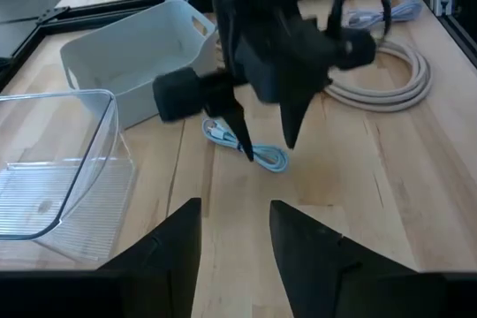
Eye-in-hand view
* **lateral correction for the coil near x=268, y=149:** 2.1 inches to the right
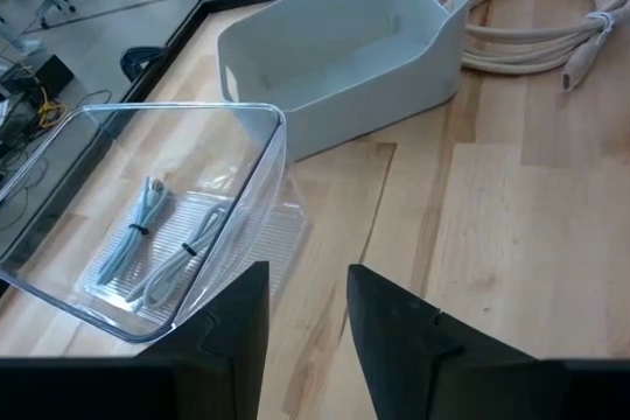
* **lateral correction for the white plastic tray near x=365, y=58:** 3.3 inches to the right
